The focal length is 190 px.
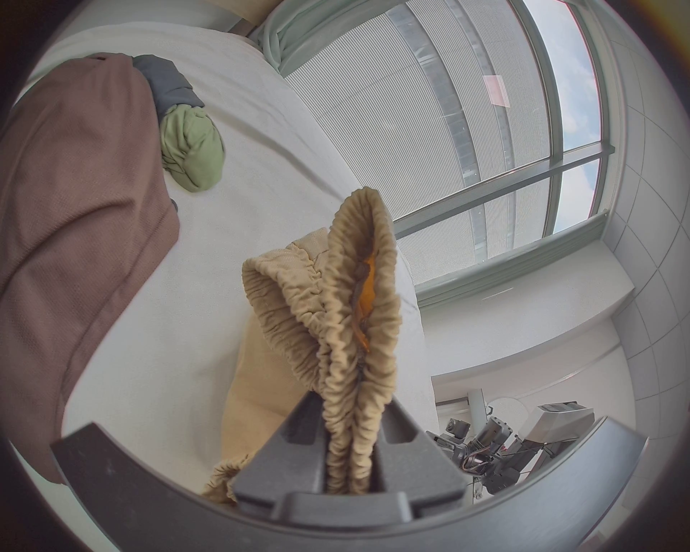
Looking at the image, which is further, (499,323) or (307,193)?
(499,323)

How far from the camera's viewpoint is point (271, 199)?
311 millimetres

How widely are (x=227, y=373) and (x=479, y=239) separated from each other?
6.113ft

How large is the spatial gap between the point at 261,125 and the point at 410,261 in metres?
1.557

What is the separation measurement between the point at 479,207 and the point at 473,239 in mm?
318

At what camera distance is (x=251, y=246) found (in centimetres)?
24.6

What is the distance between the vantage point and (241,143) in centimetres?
27.7

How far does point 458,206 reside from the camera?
120.7 cm

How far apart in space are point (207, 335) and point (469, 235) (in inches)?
70.32

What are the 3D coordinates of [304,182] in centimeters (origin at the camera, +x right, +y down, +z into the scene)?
(-10.4, -23.9, 43.9)

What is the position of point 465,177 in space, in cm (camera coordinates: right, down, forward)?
(89.7, -73.5, 113.8)

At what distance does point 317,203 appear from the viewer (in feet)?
1.512

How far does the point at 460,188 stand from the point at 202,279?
5.305 feet

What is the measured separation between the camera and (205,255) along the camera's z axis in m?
0.184

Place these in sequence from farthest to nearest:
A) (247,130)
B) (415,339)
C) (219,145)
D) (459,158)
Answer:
(459,158) > (415,339) > (247,130) > (219,145)

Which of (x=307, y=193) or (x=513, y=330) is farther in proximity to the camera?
(x=513, y=330)

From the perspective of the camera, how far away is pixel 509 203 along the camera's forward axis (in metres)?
1.135

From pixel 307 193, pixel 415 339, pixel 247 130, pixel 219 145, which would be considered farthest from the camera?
pixel 415 339

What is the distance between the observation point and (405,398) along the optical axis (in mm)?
519

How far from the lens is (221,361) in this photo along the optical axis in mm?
162

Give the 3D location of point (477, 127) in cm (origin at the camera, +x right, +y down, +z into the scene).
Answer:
(87.0, -97.4, 84.7)

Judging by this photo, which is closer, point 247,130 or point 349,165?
point 247,130

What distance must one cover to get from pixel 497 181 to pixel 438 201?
0.502m
